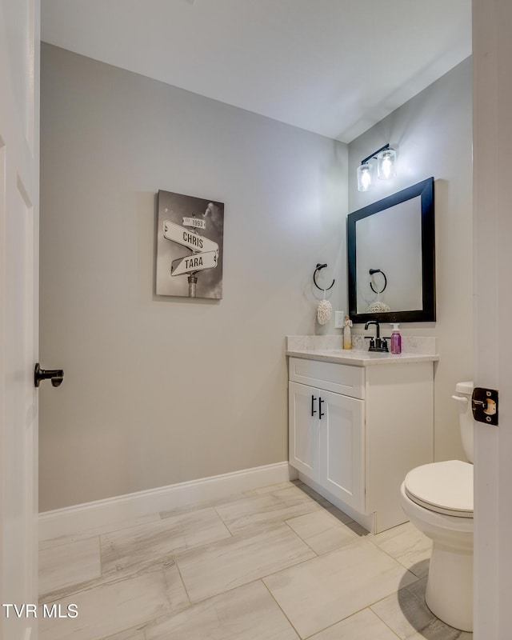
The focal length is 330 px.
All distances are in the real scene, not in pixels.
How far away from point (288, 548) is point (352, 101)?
2.63 metres

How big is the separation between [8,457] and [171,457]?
1530 millimetres

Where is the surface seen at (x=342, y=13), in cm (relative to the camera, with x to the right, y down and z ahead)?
(41, -146, 155)

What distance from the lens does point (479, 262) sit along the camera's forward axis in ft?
2.09

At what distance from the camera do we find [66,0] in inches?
58.6

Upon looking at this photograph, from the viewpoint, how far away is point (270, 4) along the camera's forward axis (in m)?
1.51

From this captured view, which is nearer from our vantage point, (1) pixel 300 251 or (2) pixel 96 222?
(2) pixel 96 222

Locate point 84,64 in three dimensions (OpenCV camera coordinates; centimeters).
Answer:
(-93, -139, 177)

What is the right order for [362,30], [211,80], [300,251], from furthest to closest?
[300,251] > [211,80] > [362,30]

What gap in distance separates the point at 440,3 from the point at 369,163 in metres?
0.89

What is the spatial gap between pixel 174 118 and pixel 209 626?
249cm

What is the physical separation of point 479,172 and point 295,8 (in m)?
1.49

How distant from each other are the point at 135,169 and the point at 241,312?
1056 millimetres

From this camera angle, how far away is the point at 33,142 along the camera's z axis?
822 mm

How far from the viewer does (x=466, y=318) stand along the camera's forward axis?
175cm

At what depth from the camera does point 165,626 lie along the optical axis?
1174mm

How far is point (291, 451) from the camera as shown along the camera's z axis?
227cm

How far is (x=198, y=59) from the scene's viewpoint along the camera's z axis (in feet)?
5.93

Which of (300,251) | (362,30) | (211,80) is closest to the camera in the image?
(362,30)

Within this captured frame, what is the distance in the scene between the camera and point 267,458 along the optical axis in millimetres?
2248

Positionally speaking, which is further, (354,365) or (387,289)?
(387,289)

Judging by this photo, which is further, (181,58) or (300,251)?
(300,251)

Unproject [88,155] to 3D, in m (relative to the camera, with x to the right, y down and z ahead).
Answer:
(-0.92, -0.90, 1.78)
